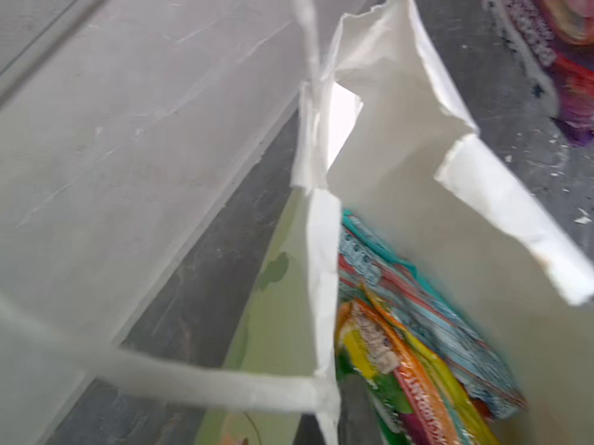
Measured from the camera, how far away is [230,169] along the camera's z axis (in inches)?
19.58

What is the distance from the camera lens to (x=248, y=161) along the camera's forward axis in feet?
1.612

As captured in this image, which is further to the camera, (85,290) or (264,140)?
(264,140)

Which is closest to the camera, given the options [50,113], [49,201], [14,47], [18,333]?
[14,47]

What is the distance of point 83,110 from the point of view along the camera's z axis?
0.381 meters

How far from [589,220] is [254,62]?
37.7cm

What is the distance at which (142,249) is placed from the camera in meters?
0.470

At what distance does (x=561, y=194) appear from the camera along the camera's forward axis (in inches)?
11.60

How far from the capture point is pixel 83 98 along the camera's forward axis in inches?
14.86

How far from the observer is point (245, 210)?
45.6 centimetres

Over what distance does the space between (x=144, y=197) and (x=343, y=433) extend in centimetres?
41.2

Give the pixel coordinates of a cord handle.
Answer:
(212, 389)

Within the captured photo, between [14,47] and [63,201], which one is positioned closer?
[14,47]

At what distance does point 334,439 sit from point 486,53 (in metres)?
0.418

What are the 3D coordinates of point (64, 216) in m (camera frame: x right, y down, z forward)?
(-0.216, -0.008, 0.406)

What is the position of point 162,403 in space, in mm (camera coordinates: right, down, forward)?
(-119, 150, 397)

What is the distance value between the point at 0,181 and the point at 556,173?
1.514 feet

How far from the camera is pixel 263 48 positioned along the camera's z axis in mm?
475
